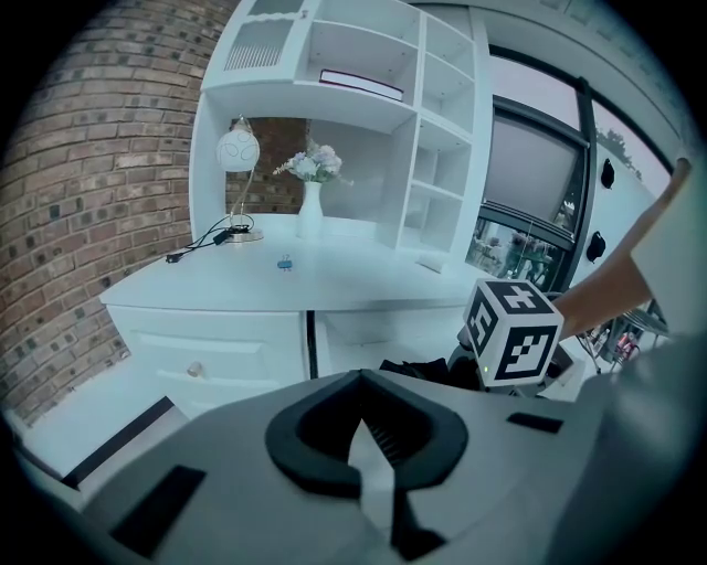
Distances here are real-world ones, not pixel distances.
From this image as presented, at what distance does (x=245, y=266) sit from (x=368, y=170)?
837 mm

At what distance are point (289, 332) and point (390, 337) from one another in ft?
0.67

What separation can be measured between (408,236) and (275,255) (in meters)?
0.67

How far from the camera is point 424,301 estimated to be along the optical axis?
10.56 inches

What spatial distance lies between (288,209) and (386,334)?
1.07 metres

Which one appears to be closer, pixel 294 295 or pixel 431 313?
pixel 294 295

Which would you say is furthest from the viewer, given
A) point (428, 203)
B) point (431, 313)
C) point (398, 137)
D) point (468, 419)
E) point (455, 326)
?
point (428, 203)

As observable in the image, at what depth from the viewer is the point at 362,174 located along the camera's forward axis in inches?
32.14

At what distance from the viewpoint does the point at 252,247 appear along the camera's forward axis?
41.5 cm

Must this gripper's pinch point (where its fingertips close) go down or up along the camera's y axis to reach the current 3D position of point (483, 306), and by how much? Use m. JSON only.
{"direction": "up", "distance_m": 0.036}

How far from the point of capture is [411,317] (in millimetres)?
315

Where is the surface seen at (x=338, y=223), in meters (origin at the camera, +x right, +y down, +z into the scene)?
(-0.083, -0.283, 0.711)

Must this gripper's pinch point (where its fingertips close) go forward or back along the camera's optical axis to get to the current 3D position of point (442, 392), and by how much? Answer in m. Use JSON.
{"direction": "back", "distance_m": 0.040}

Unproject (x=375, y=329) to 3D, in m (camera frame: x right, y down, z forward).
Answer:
(0.034, 0.082, 0.314)

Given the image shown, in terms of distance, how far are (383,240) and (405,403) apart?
2.206 feet

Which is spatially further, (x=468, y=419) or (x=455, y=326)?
(x=455, y=326)

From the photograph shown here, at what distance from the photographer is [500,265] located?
1.06 metres

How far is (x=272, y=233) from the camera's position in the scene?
0.62 metres

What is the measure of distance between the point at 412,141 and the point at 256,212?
33.26 inches

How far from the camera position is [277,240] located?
52.0 cm

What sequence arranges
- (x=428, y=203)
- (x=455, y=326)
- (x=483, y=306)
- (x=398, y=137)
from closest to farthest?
1. (x=483, y=306)
2. (x=455, y=326)
3. (x=398, y=137)
4. (x=428, y=203)

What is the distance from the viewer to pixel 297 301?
214mm

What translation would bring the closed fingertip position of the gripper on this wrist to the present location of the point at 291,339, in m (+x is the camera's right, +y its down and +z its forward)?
(-0.104, 0.023, 0.117)

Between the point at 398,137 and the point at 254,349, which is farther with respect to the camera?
the point at 398,137

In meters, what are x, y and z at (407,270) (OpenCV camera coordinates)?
(0.120, -0.039, 0.391)

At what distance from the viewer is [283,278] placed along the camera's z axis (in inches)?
10.52

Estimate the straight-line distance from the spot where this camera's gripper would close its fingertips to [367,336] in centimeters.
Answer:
21.5
